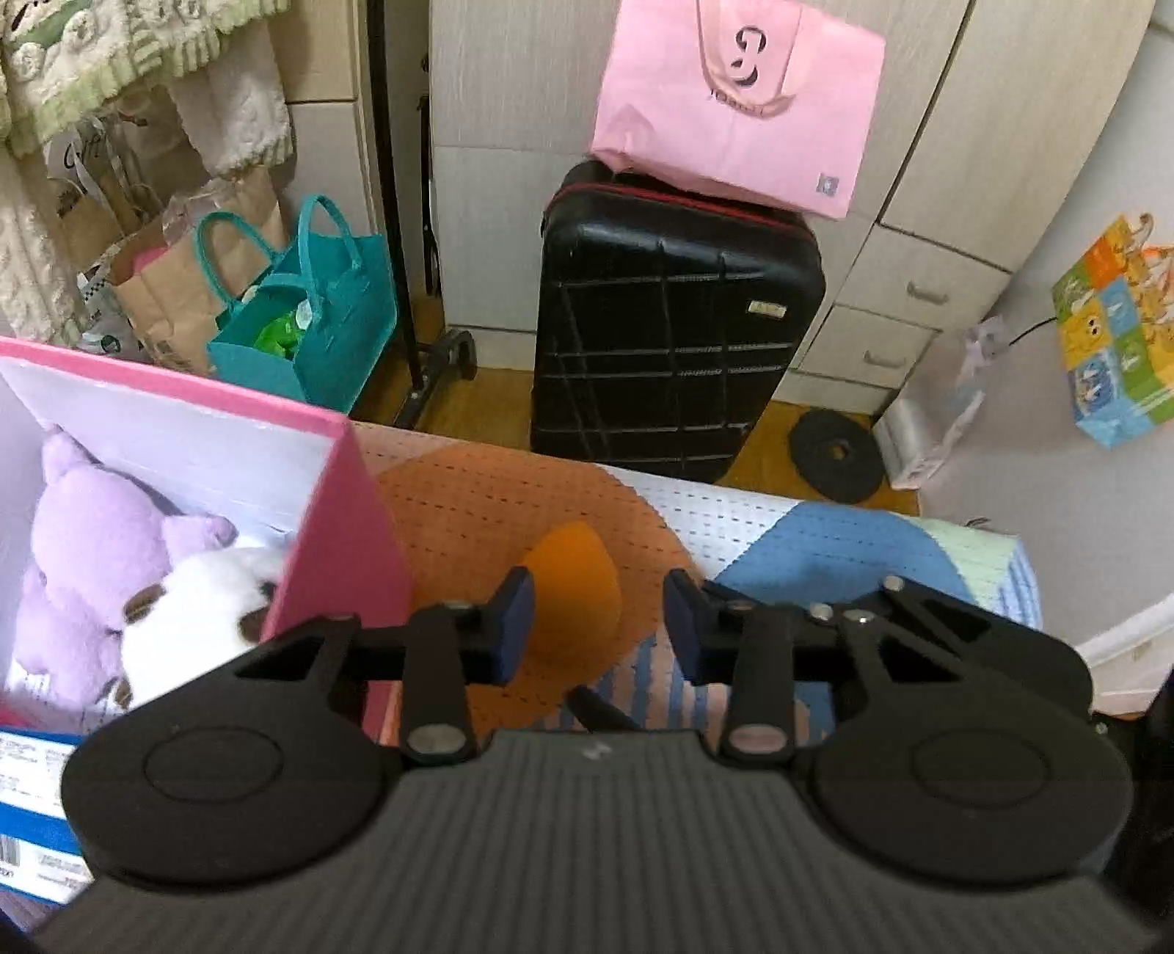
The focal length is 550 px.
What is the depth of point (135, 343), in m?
0.759
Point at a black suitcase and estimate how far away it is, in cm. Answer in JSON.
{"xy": [676, 323], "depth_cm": 67.6}
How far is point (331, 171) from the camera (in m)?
0.850
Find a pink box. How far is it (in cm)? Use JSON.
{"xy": [345, 558], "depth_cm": 12.1}
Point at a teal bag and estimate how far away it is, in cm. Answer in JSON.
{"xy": [316, 316], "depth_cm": 67.4}
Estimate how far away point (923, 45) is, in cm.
49.0
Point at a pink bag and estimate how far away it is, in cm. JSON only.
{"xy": [734, 103], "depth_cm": 52.2}
